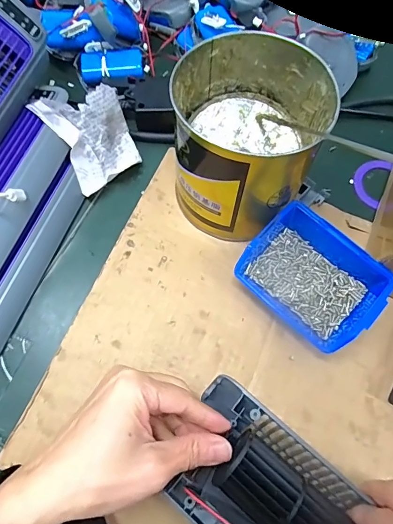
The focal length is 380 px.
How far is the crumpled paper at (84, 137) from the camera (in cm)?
36.4
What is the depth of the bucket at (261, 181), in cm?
32.9
